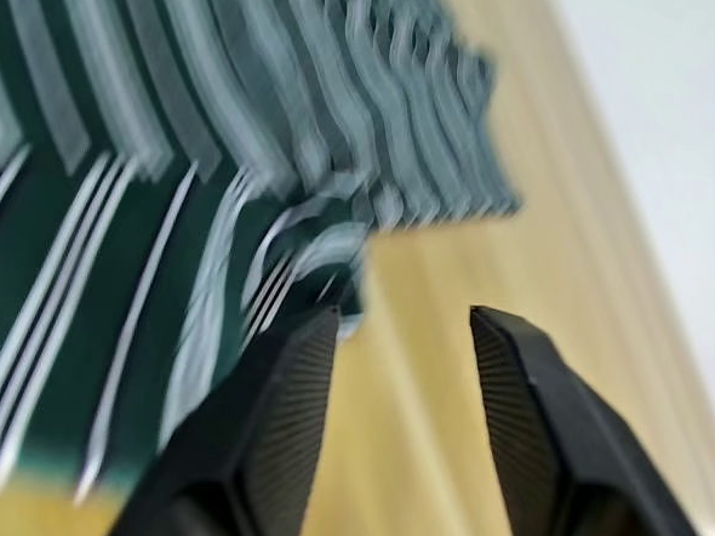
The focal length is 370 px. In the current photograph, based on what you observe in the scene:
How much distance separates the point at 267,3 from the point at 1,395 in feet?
0.750

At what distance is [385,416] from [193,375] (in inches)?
3.83

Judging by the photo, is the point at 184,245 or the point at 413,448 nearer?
the point at 184,245

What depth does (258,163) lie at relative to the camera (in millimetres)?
178

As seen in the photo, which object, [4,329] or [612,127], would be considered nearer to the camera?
[4,329]

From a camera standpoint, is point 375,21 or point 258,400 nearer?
point 258,400

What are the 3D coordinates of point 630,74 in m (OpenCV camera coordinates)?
(0.452, -0.319, 0.612)

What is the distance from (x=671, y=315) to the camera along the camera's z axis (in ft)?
1.932

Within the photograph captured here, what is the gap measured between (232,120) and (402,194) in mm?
118

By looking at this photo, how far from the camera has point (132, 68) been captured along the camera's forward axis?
154mm

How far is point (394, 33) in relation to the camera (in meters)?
0.314

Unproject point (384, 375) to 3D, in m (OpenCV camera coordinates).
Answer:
(0.014, 0.057, 0.190)

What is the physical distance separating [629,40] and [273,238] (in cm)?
75.0

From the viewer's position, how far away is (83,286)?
118mm

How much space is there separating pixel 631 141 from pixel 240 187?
0.703m

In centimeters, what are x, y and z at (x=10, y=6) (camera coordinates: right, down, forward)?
(-12.0, -9.0, 13.1)

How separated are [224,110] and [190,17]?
1.94 inches

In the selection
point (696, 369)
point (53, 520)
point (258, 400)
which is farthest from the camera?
point (696, 369)

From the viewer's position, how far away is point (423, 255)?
0.814ft

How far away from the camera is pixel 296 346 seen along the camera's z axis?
73mm

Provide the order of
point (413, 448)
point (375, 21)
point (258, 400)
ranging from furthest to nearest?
point (375, 21) > point (413, 448) > point (258, 400)

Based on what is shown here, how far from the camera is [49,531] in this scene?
92 mm

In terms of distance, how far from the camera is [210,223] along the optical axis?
5.95 inches
